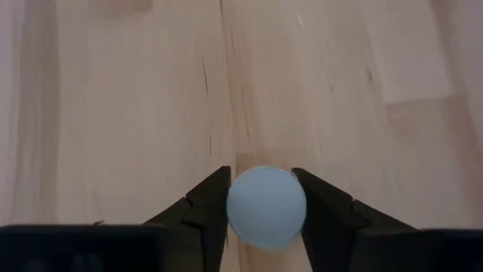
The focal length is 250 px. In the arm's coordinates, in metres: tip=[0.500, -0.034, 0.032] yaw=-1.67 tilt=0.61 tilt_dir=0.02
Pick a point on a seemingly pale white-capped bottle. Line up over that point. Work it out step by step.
Seemingly pale white-capped bottle: at (266, 209)
Spot straight below the gripper: (266, 181)
Error right in the picture ≈ 0.000 m
Error up in the picture ≈ -0.012 m
Picture right, in the arm's axes = (cos(yaw), sin(yaw)) = (cos(-1.67), sin(-1.67)) = (-0.099, -0.995)
Picture up, in the arm's axes = (-sin(yaw), cos(yaw)) = (0.995, -0.099)
Move = error right · picture right + error up · picture up = 0.000 · (-0.099, -0.995) + (-0.012) · (0.995, -0.099) = (-0.012, 0.001) m
Goal = tip + move = (0.500, -0.034) + (-0.012, 0.001) = (0.488, -0.033) m
Distance to move = √((-0.012)² + 0.001²) = 0.012 m
Lined up to begin with (within 0.02 m)? 0.012 < 0.02, so yes
